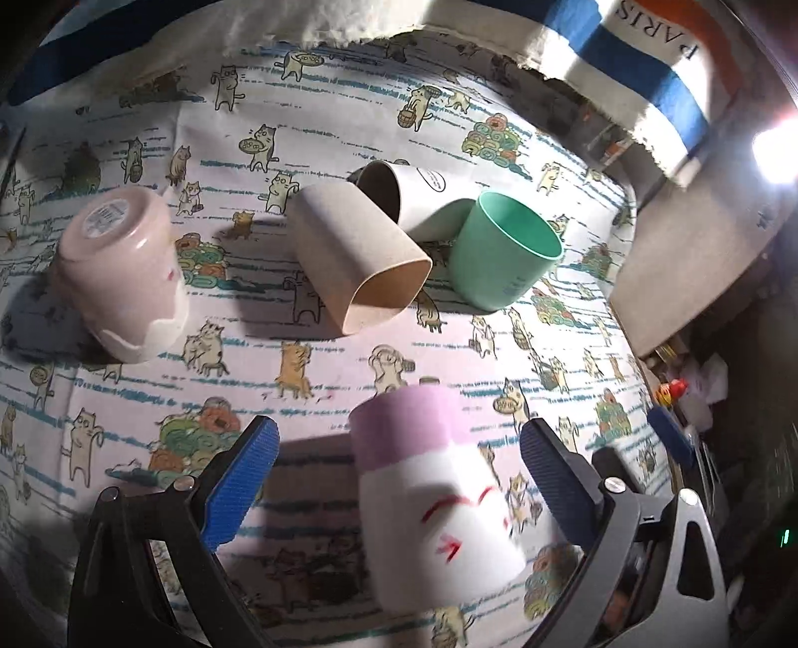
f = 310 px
Suppose the green cup at (505, 246) stays put and the beige square cup at (367, 270) is blown away from it. Would the beige square cup at (367, 270) drift to the right in the photo?
A. yes B. no
Answer: B
If a person described the beige square cup at (367, 270) as being to the left of the green cup at (505, 246) here, did they get it right?
A. yes B. no
Answer: A
In a depth visualization where nearer surfaces are drawn brighter, which would appear brighter, the pale pink cup at (439, 545) or the green cup at (505, 246)?
A. the pale pink cup B. the green cup
Answer: A
